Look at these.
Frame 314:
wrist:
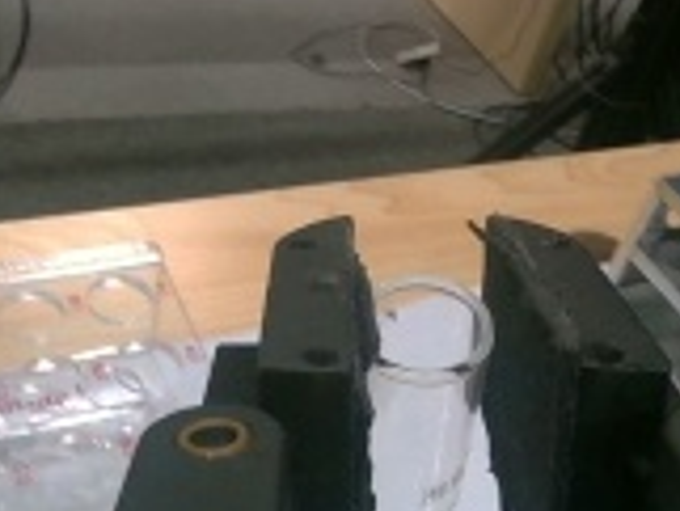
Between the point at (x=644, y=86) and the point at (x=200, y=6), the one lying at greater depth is the point at (x=200, y=6).
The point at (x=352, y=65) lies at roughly 192 centimeters from the camera.
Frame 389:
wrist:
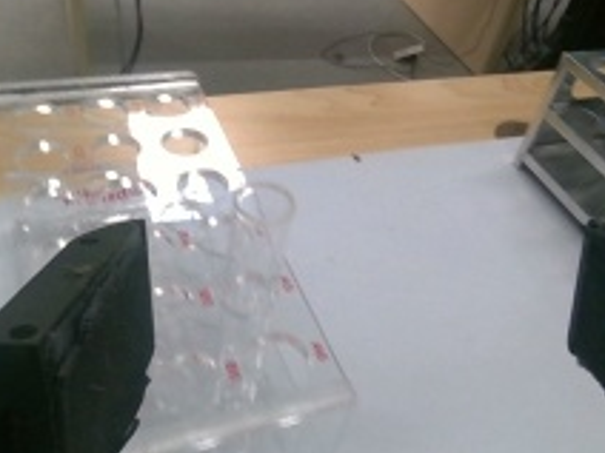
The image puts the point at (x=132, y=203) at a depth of 20 centimeters.
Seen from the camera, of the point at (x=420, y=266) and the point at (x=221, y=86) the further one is the point at (x=221, y=86).
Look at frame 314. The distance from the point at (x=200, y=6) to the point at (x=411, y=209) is 165 centimeters.
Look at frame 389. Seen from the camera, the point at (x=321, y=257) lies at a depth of 29 centimeters.
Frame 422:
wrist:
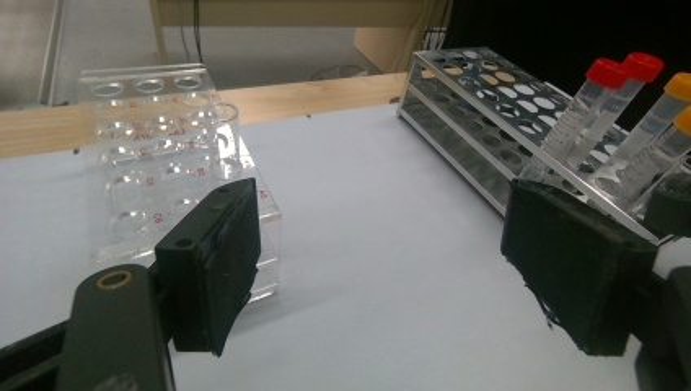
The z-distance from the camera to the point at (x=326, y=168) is 31 centimeters.
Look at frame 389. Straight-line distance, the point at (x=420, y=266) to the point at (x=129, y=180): 15 centimeters.
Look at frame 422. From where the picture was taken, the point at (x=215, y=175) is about 18 centimeters away.
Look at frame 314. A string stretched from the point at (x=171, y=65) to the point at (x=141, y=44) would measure 9 centimeters.
